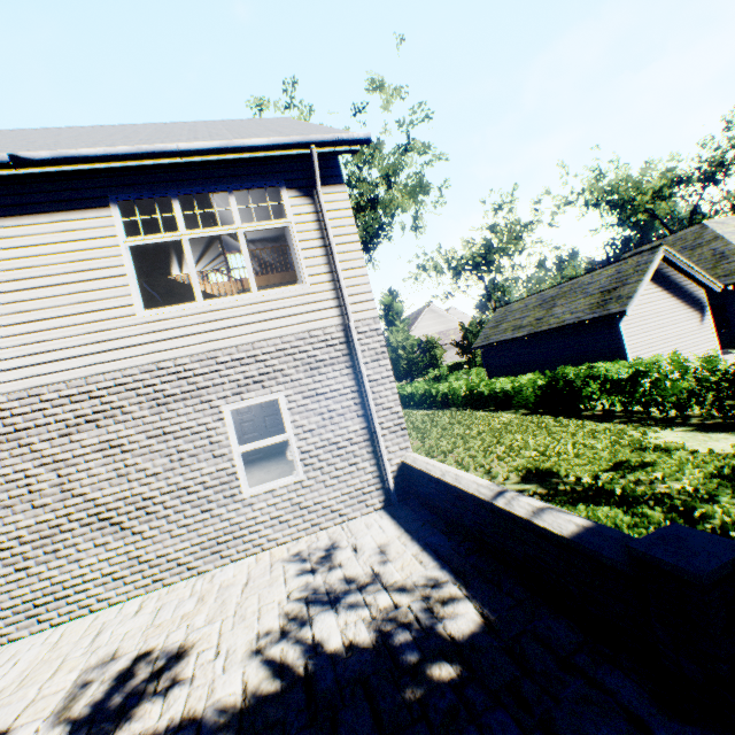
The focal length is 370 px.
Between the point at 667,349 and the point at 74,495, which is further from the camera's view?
the point at 667,349

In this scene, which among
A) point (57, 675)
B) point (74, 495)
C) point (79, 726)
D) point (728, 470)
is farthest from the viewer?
point (728, 470)

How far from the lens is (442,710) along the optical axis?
8.79 ft

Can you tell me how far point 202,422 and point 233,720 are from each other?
4.06m

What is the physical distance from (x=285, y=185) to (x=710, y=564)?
292 inches

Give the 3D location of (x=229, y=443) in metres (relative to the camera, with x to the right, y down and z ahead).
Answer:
(-2.35, 1.29, 6.23)

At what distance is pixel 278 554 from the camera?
6.00 metres

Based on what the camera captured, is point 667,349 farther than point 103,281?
Yes

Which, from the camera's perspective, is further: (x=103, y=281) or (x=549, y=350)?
(x=549, y=350)

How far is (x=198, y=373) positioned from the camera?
619 cm

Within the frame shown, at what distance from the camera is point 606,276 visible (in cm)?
1712

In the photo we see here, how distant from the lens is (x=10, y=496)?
5.40 m

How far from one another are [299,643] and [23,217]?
7.22 metres

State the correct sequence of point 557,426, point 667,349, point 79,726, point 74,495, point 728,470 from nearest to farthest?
point 79,726, point 74,495, point 728,470, point 557,426, point 667,349

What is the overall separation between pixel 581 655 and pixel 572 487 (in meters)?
3.30

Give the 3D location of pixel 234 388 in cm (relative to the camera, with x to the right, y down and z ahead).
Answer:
(-228, 37, 632)

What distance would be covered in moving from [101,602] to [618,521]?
7.36 metres

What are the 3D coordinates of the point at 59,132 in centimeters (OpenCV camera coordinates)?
(-785, -598, 935)

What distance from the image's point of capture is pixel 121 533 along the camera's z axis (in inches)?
225

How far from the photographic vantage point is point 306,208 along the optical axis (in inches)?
272

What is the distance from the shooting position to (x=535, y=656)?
2.93m

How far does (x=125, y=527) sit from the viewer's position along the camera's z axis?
575cm

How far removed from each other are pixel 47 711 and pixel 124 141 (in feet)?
27.7
